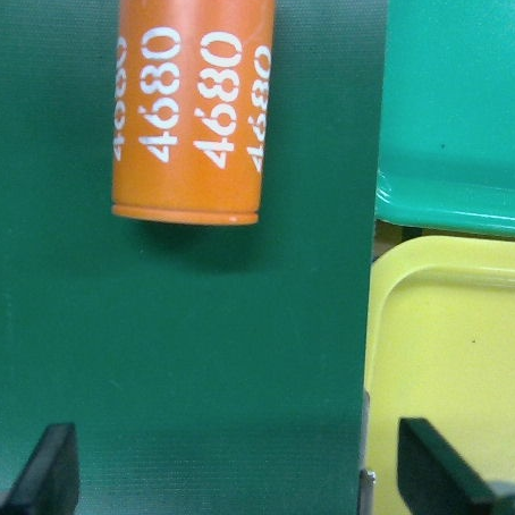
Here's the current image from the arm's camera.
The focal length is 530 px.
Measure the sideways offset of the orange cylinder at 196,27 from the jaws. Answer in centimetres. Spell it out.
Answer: One centimetre to the left.
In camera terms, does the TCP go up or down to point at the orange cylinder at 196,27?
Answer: Up.
